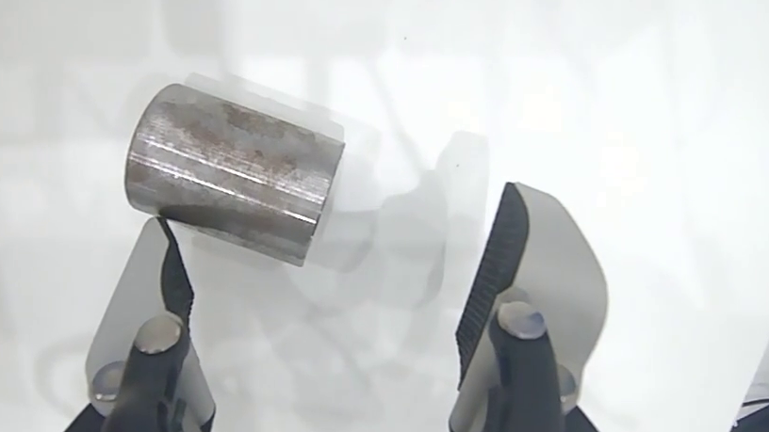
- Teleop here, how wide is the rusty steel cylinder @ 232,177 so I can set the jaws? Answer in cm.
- ~3.5 cm
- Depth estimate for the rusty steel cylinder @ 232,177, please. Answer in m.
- ~0.117 m
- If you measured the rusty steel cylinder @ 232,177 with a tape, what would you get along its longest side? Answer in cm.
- ~5.2 cm
